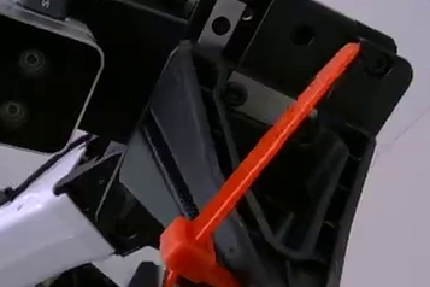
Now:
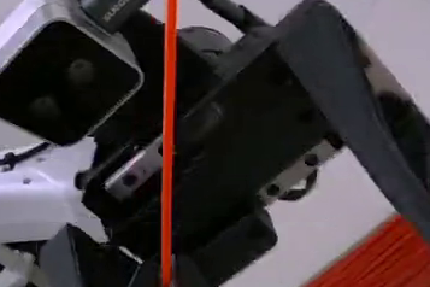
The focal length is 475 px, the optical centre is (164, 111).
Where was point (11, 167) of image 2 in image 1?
moved
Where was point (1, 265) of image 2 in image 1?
out of view
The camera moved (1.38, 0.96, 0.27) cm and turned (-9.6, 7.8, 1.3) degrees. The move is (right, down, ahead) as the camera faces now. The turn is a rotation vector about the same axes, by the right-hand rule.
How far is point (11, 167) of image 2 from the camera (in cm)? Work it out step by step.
Match in image 1: it moved, so can't triangulate
Depth by eye ≈ 31.0 cm
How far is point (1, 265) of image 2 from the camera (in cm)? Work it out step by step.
Match in image 1: out of view, so can't triangulate
Depth by eye ≈ 129.3 cm
